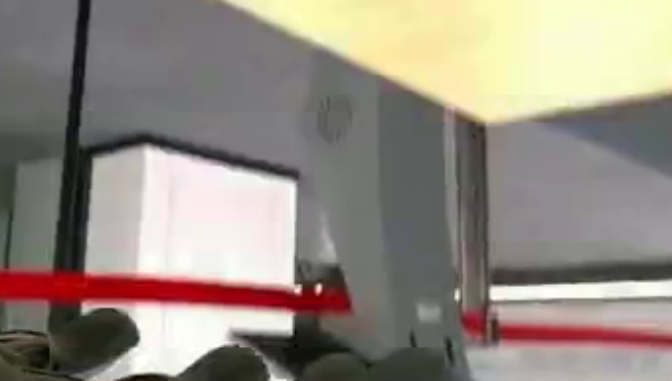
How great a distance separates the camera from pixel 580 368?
6.089m

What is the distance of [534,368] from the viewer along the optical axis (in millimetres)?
6234

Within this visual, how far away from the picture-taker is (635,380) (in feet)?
19.411

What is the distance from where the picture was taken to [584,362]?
239.80 inches
